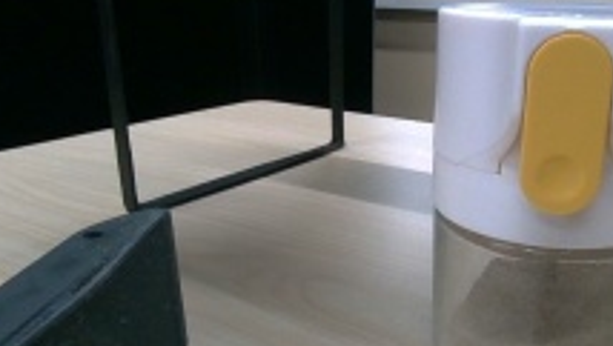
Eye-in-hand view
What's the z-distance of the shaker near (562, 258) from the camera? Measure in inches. Maybe 6.3 in.
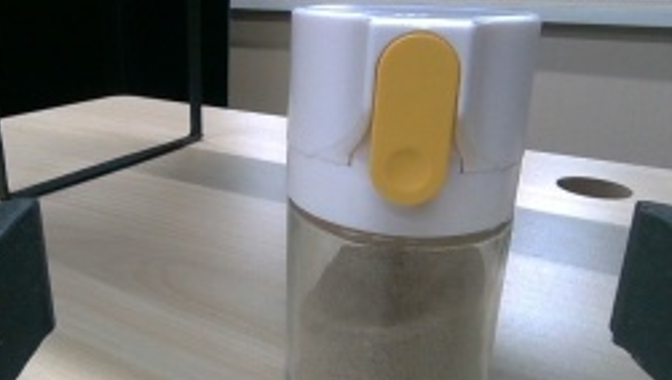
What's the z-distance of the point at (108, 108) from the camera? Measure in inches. Maybe 29.0 in.
